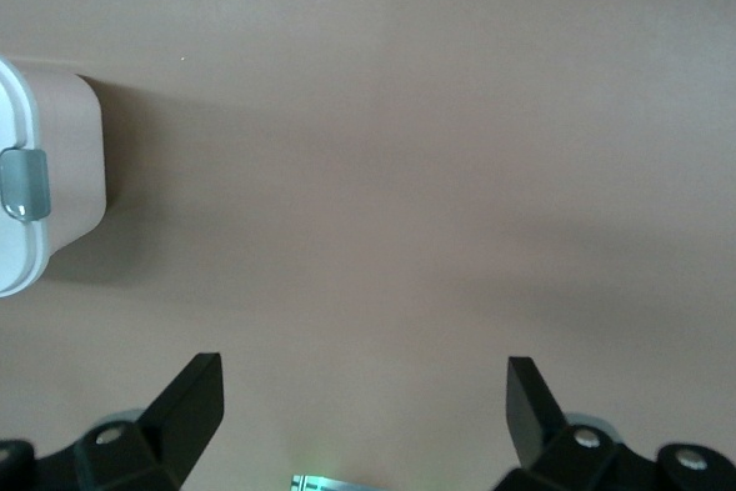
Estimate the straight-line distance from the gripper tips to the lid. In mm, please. The lid is 401 millimetres away.
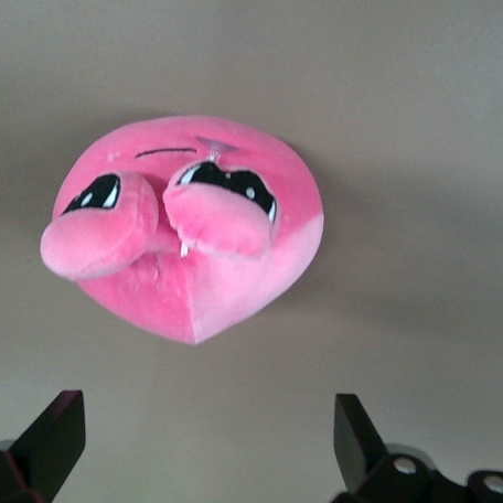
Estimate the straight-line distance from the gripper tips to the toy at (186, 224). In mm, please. The toy at (186, 224) is 76 millimetres away.
